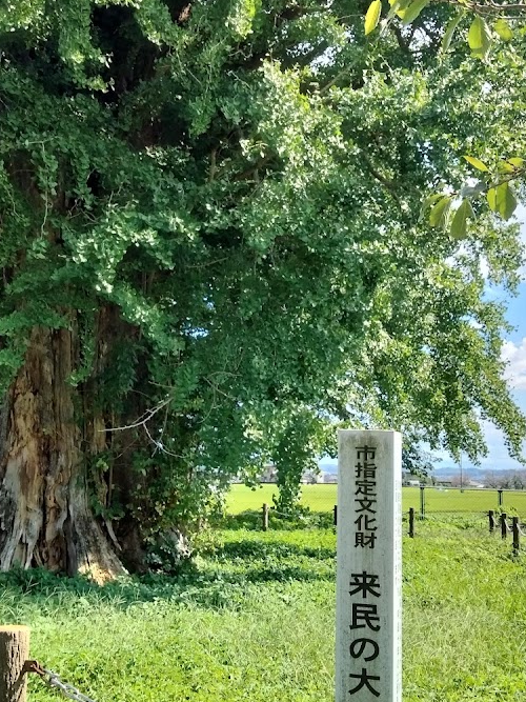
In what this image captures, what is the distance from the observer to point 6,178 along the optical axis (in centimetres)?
965

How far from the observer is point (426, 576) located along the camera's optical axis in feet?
40.1

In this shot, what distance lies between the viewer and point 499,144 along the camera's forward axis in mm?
10766

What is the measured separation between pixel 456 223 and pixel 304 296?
8.41m

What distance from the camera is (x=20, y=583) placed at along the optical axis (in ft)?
34.2

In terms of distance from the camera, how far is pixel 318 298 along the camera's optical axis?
34.2 feet

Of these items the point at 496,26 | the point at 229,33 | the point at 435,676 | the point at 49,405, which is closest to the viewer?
the point at 496,26

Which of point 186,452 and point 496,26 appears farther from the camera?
point 186,452

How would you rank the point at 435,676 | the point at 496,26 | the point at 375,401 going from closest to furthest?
1. the point at 496,26
2. the point at 435,676
3. the point at 375,401

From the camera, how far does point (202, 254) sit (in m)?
10.7

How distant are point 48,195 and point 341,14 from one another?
4.63 meters

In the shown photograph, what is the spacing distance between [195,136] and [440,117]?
317 cm

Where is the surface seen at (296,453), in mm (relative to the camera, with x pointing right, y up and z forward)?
(480, -1485, 11996)

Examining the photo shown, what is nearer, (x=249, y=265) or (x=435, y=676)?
(x=435, y=676)

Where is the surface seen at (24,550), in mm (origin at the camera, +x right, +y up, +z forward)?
(-3223, -2703, 11064)

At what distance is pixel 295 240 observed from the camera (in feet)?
35.1

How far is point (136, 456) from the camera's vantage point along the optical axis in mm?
11945

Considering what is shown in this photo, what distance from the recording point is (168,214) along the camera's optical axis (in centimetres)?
954

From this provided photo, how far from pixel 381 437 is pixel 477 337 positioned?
1369 centimetres

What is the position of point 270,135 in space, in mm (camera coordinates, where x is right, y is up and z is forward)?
(87, 2434, 9325)

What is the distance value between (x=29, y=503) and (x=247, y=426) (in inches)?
130

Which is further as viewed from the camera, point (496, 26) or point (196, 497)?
point (196, 497)

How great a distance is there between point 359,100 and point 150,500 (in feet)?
22.1
